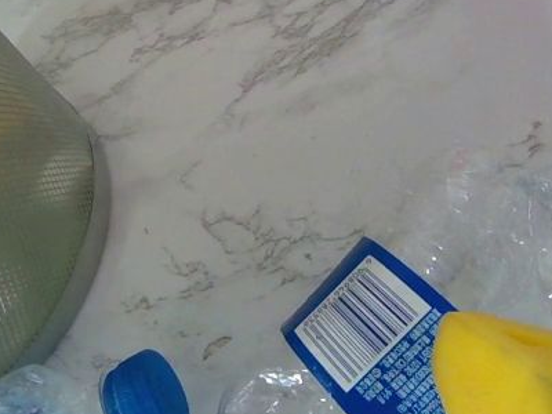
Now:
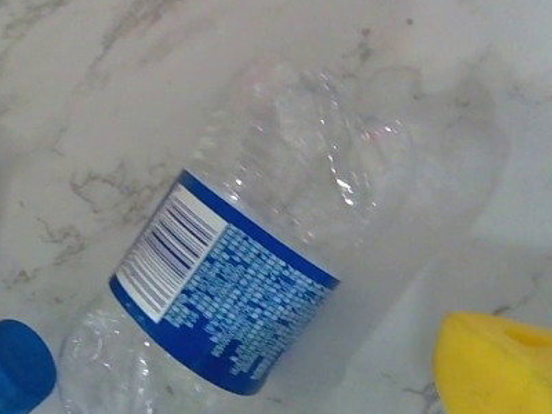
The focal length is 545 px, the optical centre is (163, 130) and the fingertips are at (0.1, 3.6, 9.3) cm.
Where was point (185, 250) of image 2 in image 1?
[382, 325]
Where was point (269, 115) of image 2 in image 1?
[472, 202]
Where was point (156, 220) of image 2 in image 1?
[343, 286]
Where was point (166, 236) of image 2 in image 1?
[359, 307]
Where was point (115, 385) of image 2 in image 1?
out of view
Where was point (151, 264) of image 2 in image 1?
[341, 331]
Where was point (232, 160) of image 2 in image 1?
[429, 241]
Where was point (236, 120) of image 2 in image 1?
[433, 201]
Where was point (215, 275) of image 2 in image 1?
[414, 356]
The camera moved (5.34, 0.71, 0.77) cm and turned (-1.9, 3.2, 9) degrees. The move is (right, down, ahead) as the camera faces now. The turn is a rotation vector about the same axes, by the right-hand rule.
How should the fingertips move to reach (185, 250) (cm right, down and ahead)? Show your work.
Same point in image 1: (382, 325)
Lens distortion: small
With the camera's turn undone = (382, 325) rotated by (1.9, -3.2, -9) degrees = (371, 268)
Shift in x = 371 - 185 = 186 px
Pixels from centre = 371 - 163 = 208 px
Depth = (focal length * move right - pixels from centre * move ahead) / shift = (545 * 5.34 - 208 * 0.77) / 186 = (2910.3 - 160.16) / 186 = 2750.14 / 186 = 14.8 cm
Right of the camera = (x - centre x) * depth / focal length = (185 - 163) * 14.8 / 545 = 0.6 cm
Down from the camera = (y - centre y) * depth / focal length = (250 - 130) * 14.8 / 545 = 3.3 cm
Offset = (right, down, depth) - fingertips = (0.6, 3.3, 14.8) - (0.1, 3.6, 9.3) = (0.5, -0.3, 5.5) cm
Between the fingers? no
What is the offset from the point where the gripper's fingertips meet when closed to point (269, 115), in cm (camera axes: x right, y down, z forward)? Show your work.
Same point in image 1: (472, 202)
Lens distortion: small
With the camera's turn undone = (472, 202) rotated by (1.9, -3.2, -9) degrees = (438, 137)
Shift in x = 438 - 269 = 169 px
Pixels from centre = 438 - 163 = 275 px
Depth = (focal length * move right - pixels from centre * move ahead) / shift = (545 * 5.34 - 275 * 0.77) / 169 = (2910.3 - 211.75) / 169 = 2698.55 / 169 = 16.0 cm
Right of the camera = (x - centre x) * depth / focal length = (269 - 163) * 16.0 / 545 = 3.1 cm
Down from the camera = (y - centre y) * depth / focal length = (115 - 130) * 16.0 / 545 = -0.4 cm
Offset = (right, down, depth) - fingertips = (3.1, -0.4, 16.0) - (0.1, 3.6, 9.3) = (3.0, -4.0, 6.7) cm
Between the fingers? no
